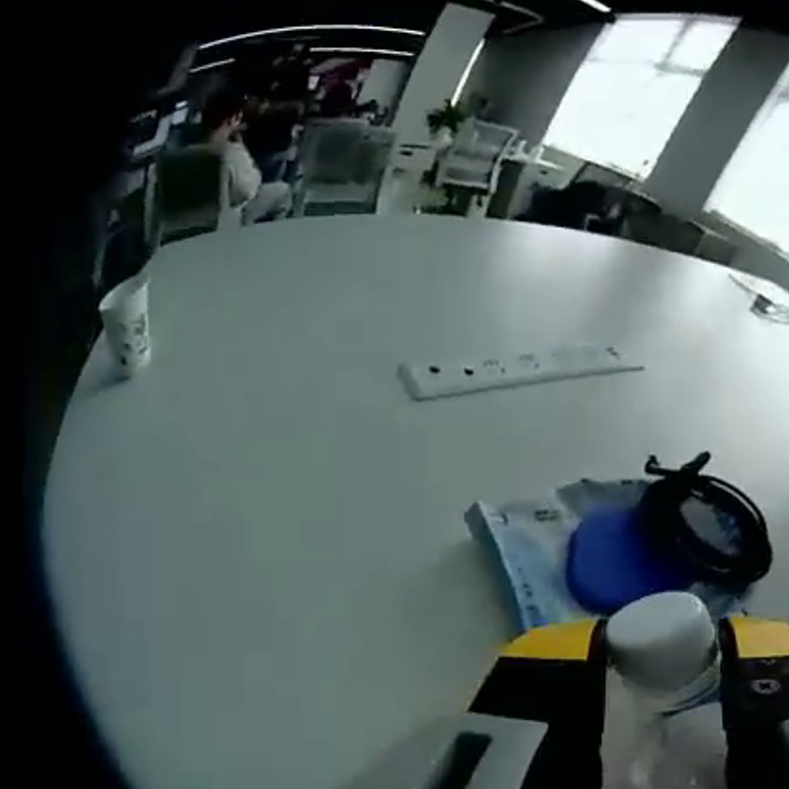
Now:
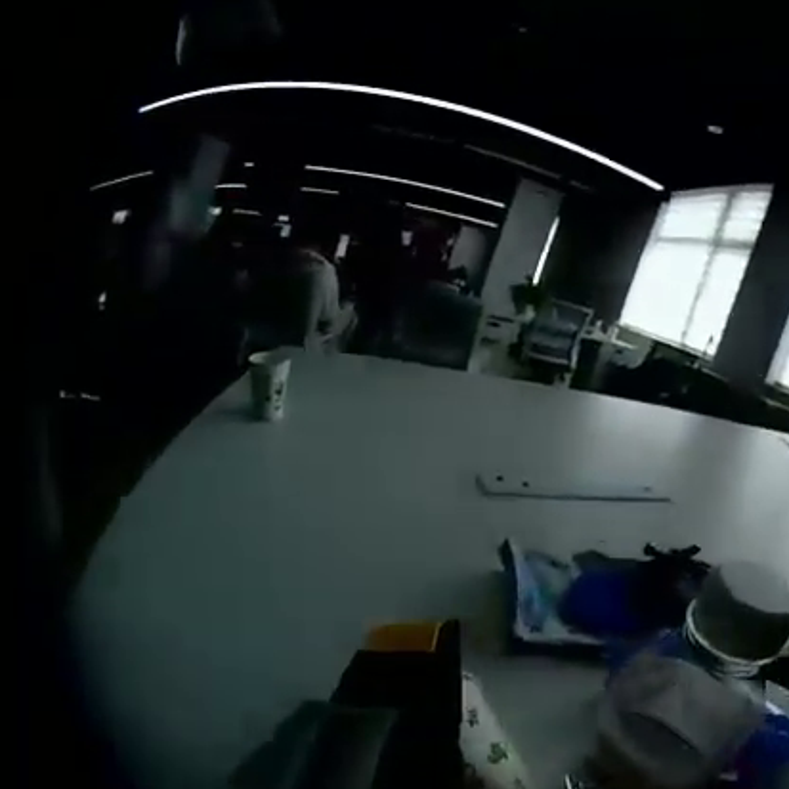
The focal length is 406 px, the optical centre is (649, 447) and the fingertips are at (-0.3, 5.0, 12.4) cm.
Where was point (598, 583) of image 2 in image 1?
[602, 533]
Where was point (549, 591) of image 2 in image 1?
[543, 559]
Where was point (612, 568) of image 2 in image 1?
[612, 503]
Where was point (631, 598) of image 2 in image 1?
[640, 543]
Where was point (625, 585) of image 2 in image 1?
[632, 527]
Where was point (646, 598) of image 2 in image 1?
[655, 538]
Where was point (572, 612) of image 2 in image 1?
[576, 582]
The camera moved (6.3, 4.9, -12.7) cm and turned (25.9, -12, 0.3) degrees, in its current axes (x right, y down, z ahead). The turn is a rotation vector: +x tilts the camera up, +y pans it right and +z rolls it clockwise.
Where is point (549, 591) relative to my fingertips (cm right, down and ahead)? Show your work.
Match in image 1: (543, 559)
Lens distortion: small
With the camera's turn undone = (543, 559) rotated by (-25.9, 12, -0.3) degrees = (617, 795)
Disparity in y = 795 - 591 = 204 px
Pixels from centre = 795 - 447 = 348 px
Depth = (focal length · move down - pixels from centre · move ahead) / disparity = (406 · 4.9 - 348 · (-12.7)) / 204 = (1989.4 - (-4419.6)) / 204 = 6409 / 204 = 31.4 cm
Right of the camera ≈ -8.3 cm
Down from the camera ≈ 11.9 cm
Offset = (right, down, depth) - fingertips = (-8.3, 11.9, 31.4) - (-0.3, 5.0, 12.4) = (-8.0, 6.9, 19.0) cm
Between the fingers? no
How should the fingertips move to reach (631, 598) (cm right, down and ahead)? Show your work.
Match in image 1: (640, 543)
Lens distortion: small
With the camera's turn undone = (640, 543) rotated by (-25.9, 12, -0.3) degrees = (738, 784)
Disparity in y = 784 - 598 = 186 px
Pixels from centre = 784 - 447 = 337 px
Depth = (focal length · move down - pixels from centre · move ahead) / disparity = (406 · 4.9 - 337 · (-12.7)) / 186 = (1989.4 - (-4279.9)) / 186 = 6269.3 / 186 = 33.7 cm
Right of the camera ≈ -1.6 cm
Down from the camera ≈ 13.2 cm
Offset = (right, down, depth) - fingertips = (-1.6, 13.2, 33.7) - (-0.3, 5.0, 12.4) = (-1.3, 8.2, 21.3) cm
Between the fingers? no
